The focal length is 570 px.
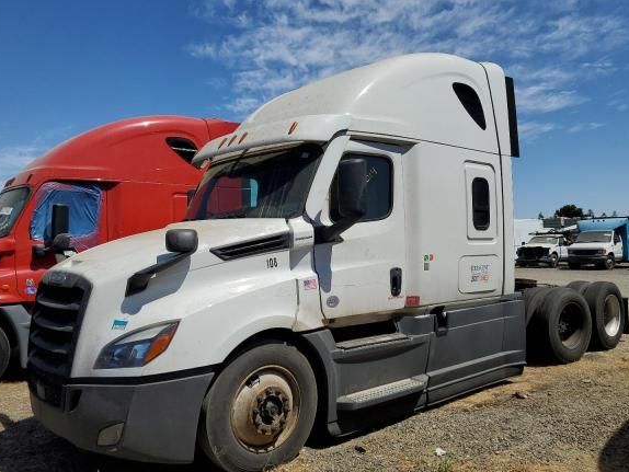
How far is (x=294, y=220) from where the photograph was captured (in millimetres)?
4601

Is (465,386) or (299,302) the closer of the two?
(299,302)

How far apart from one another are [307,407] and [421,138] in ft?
9.30

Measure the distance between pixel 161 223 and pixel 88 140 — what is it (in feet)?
4.95

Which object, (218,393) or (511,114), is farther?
(511,114)

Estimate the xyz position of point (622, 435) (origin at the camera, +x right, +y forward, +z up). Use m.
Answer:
(2.67, 4.94, -1.73)

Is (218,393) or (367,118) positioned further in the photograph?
(367,118)

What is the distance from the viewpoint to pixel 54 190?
763 cm

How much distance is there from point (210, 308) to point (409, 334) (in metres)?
2.24

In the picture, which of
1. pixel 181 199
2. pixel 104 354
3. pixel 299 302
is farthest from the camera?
pixel 181 199

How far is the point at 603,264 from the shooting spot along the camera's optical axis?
28771 mm

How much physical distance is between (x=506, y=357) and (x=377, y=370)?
225 centimetres

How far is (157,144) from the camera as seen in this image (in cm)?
840

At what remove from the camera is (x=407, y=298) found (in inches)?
214

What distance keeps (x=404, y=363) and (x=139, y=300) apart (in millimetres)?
2580

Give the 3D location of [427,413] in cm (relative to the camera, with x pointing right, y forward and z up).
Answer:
(113, 571, -177)

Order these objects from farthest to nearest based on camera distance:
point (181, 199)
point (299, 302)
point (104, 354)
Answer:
point (181, 199) → point (299, 302) → point (104, 354)

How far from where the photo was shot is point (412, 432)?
515 cm

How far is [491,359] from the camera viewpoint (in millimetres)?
6364

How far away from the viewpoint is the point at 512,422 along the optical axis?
535 centimetres

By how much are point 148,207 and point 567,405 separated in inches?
232

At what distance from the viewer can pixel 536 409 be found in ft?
18.9

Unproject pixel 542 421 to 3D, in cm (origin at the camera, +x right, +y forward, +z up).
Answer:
(215, 537, -174)
